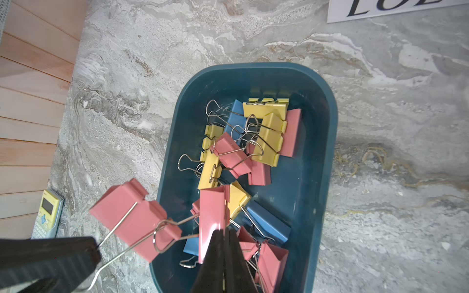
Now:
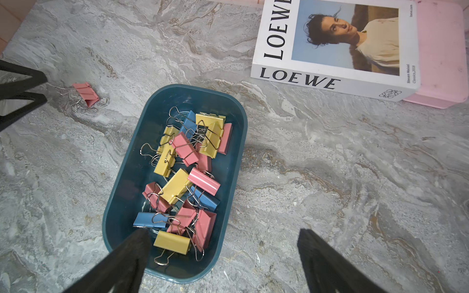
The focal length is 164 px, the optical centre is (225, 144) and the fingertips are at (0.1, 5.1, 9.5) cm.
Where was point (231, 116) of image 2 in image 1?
[299, 97]
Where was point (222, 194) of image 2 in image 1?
[294, 217]
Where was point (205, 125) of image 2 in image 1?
[258, 118]
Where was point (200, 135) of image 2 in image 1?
[252, 133]
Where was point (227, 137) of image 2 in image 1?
[295, 132]
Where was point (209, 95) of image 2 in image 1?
[258, 71]
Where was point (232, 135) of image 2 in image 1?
[303, 127]
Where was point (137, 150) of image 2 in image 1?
[175, 163]
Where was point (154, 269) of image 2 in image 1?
out of view
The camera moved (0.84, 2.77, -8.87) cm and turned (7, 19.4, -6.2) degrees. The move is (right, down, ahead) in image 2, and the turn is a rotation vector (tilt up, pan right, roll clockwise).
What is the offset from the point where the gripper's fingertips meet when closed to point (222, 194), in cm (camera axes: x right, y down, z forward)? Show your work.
In image 1: (294, 217)
Lens distortion: small
Without the rotation = (294, 217) rotated by (-7, -19.4, 6.2) degrees = (228, 240)
Disparity in y = 240 - 194 = 46 px
Pixels from centre = 240 - 144 = 96 px
Depth = (focal length * move down - pixels from centre * move ahead) / disparity = (164 * 2.77 - 96 * (-8.87)) / 46 = (454.28 - (-851.52)) / 46 = 1305.8 / 46 = 28.4 cm
Right of the camera ≈ -0.4 cm
Down from the camera ≈ 8.0 cm
Offset = (right, down, depth) - fingertips = (-0.4, 8.0, 28.4) - (0.1, 5.1, 9.5) = (-0.5, 2.9, 18.9) cm
Between the fingers? no
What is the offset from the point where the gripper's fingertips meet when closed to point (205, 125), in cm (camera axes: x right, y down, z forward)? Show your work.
In image 1: (258, 118)
Lens distortion: small
Without the rotation = (258, 118) rotated by (-7, -19.4, 6.2) degrees = (203, 139)
Disparity in y = 139 - 125 = 14 px
Pixels from centre = 139 - 144 = -5 px
Depth = (focal length * move down - pixels from centre * move ahead) / disparity = (164 * 2.77 - (-5) * (-8.87)) / 14 = (454.28 - 44.35) / 14 = 409.93 / 14 = 29.3 cm
Right of the camera ≈ -3.5 cm
Down from the camera ≈ -3.2 cm
Offset = (right, down, depth) - fingertips = (-3.5, -3.2, 29.3) - (0.1, 5.1, 9.5) = (-3.6, -8.3, 19.8) cm
Between the fingers? no
